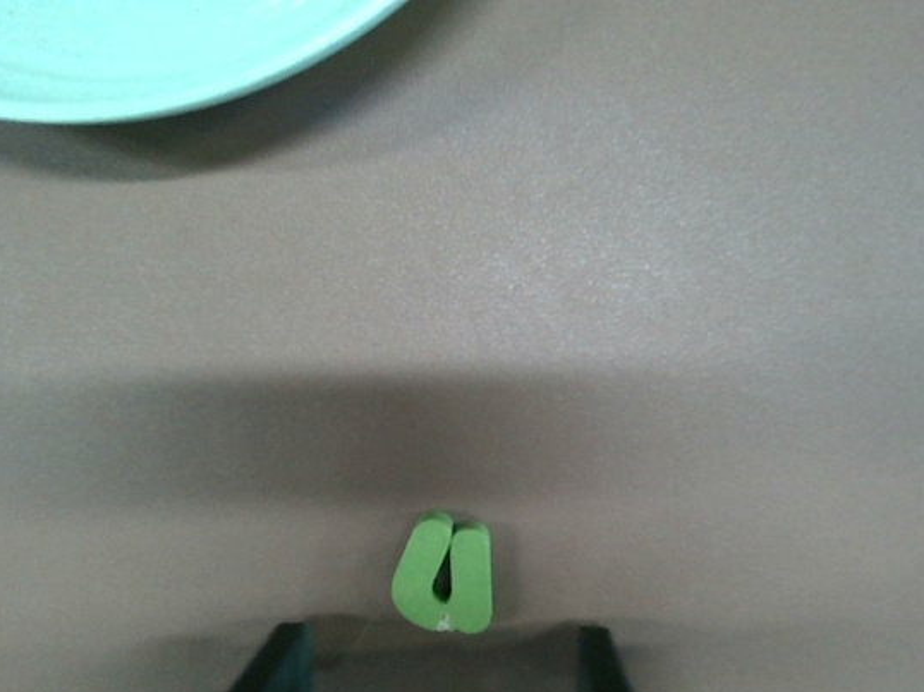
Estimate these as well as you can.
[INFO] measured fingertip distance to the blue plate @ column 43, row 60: 6.2 in.
